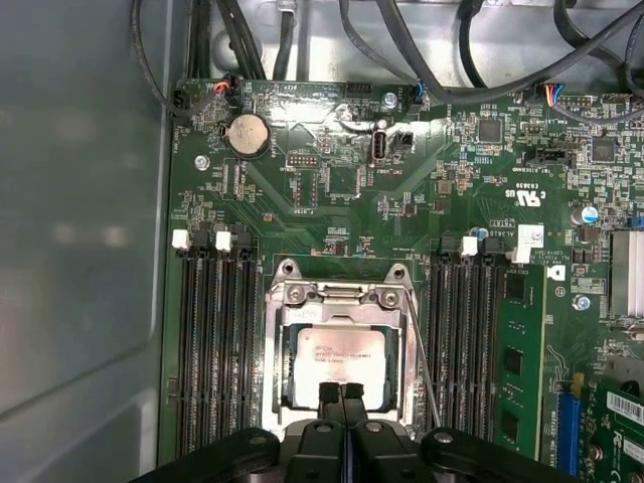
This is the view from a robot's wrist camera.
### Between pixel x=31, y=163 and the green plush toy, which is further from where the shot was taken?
not in this picture

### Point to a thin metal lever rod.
x=424, y=362

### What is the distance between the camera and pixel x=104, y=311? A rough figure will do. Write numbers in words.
fifteen centimetres

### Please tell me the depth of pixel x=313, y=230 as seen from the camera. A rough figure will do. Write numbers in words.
twenty centimetres

